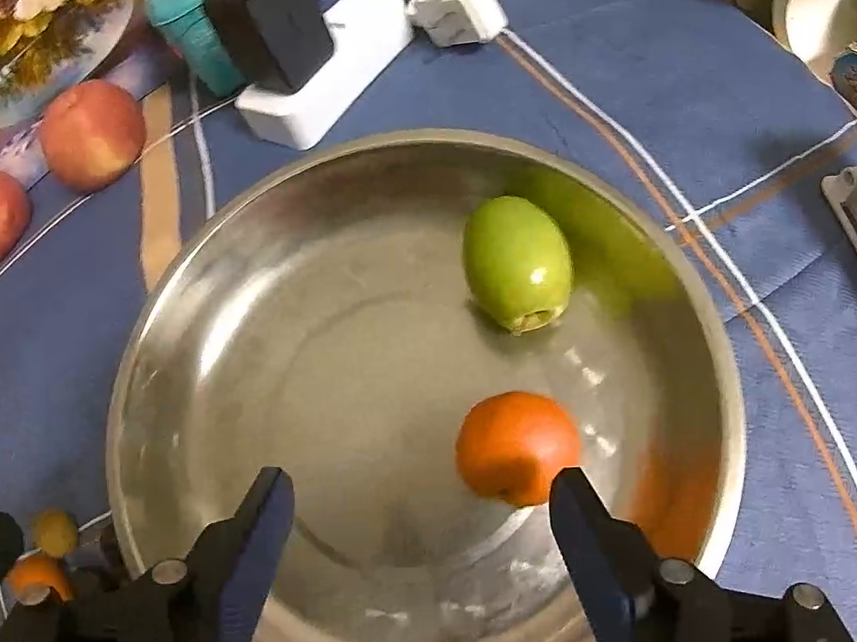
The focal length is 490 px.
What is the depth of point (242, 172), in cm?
24.8
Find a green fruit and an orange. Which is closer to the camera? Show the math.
Green fruit: pixel (519, 269), depth ≈ 16.1 cm
Orange: pixel (514, 441), depth ≈ 13.7 cm
Comparison: 13.7 < 16.1
Closer to the camera: orange
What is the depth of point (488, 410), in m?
0.146
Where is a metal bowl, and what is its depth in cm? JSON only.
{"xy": [316, 338], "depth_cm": 20.5}
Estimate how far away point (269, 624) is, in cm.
16.0
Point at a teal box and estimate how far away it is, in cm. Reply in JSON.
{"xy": [175, 5], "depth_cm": 20.9}
